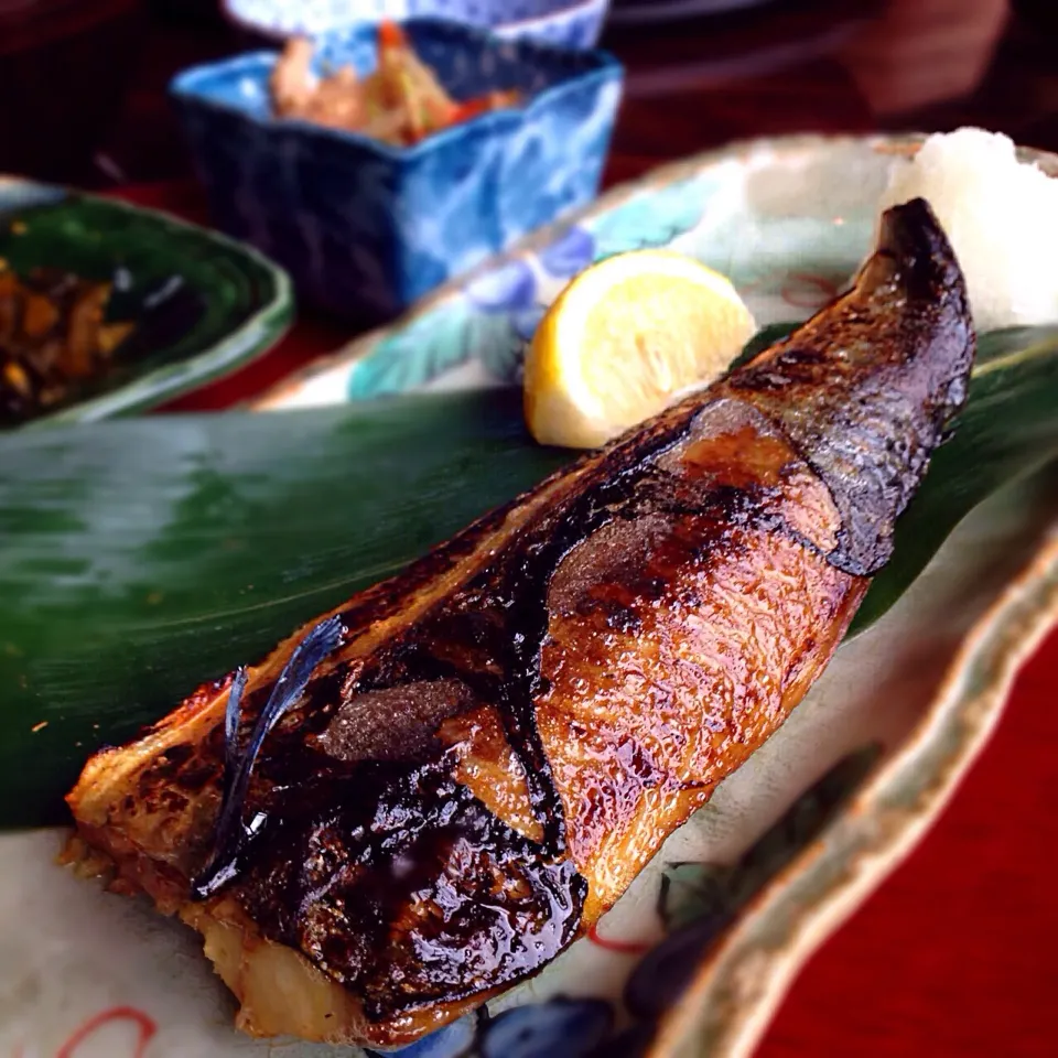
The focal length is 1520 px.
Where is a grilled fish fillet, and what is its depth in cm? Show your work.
Position in the image: (538, 682)
Opposite edges: (207, 953), (968, 338)
Size in pixels = sqrt((968 - 207)^2 + (953 - 338)^2) = 978 px
True size ≈ 15.3 cm
Depth = focal length * true size / size in pixels = 1520 * 15.3 / 978 = 23.8 cm
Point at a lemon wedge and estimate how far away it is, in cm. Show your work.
Position in the image: (628, 345)
Opposite edges: (527, 413), (727, 279)
Size in pixels = sqrt((727 - 527)^2 + (413 - 279)^2) = 241 px
True size ≈ 4.8 cm
Depth = focal length * true size / size in pixels = 1520 * 4.8 / 241 = 30.3 cm
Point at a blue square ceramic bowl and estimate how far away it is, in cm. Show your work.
Position in the image: (390, 192)
Opposite edges: (208, 195), (612, 129)
Size in pixels = sqrt((612 - 208)^2 + (195 - 129)^2) = 409 px
True size ≈ 10.6 cm
Depth = focal length * true size / size in pixels = 1520 * 10.6 / 409 = 39.4 cm
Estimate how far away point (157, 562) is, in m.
0.291
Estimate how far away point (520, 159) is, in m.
0.394
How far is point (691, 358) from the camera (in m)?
0.298
